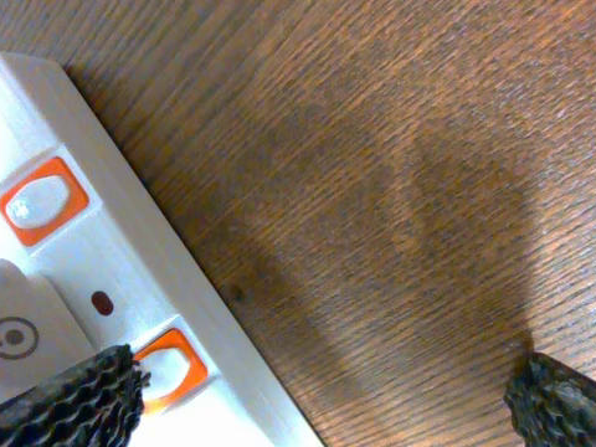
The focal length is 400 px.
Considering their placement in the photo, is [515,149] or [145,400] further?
[145,400]

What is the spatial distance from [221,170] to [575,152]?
8.8 cm

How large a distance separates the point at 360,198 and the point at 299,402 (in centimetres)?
6.4

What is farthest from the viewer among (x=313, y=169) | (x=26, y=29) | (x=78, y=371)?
(x=26, y=29)

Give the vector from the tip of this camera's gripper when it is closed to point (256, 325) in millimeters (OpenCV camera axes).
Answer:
(-20, -4, 26)

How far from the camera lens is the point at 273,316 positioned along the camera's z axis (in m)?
0.118

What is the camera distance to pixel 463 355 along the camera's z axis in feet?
0.327

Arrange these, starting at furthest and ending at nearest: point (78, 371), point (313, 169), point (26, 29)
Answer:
point (26, 29)
point (313, 169)
point (78, 371)

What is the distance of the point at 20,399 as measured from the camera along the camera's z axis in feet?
0.231

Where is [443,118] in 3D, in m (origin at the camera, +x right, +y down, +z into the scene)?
(0.034, -0.024, 0.091)

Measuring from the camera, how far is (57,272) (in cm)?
10.9

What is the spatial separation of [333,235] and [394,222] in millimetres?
17

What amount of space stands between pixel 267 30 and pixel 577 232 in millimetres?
89

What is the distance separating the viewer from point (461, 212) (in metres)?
0.094

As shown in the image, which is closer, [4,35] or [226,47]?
[226,47]

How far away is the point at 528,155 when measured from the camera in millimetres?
86

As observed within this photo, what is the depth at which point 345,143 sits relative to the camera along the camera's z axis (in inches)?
3.99

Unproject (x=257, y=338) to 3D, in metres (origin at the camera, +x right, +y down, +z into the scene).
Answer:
(-0.012, 0.034, 0.121)

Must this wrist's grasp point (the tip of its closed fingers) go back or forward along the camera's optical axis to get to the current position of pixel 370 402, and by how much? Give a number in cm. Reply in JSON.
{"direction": "forward", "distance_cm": 1.7}

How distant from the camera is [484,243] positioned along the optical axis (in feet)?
0.305

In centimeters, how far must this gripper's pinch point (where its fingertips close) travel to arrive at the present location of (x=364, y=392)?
2.5

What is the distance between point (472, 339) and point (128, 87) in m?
0.119

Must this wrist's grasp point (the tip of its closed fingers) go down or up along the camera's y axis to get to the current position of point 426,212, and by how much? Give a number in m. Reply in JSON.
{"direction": "up", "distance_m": 0.037}

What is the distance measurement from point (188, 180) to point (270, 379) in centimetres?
6.2

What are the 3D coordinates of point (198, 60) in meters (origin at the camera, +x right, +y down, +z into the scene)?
(-0.027, -0.045, 0.113)

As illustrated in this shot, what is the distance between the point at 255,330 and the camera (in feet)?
0.397
